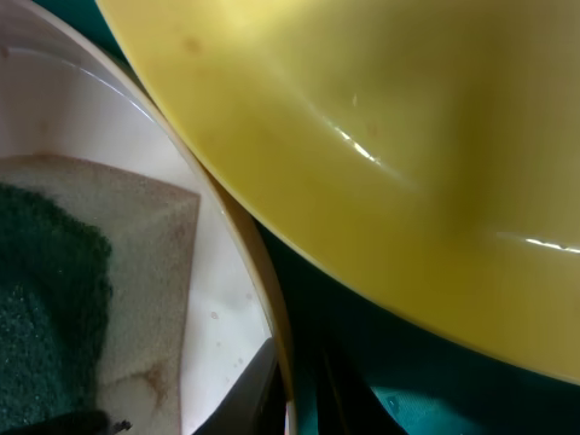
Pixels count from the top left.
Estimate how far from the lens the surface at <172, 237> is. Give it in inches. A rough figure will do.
4 in
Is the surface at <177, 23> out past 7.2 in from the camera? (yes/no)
No
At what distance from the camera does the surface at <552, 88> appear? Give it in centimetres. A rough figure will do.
7 cm
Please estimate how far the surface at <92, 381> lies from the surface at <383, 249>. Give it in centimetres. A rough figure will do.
7 cm
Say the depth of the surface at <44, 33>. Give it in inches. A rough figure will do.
4 in
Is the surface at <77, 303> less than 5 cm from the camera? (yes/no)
No
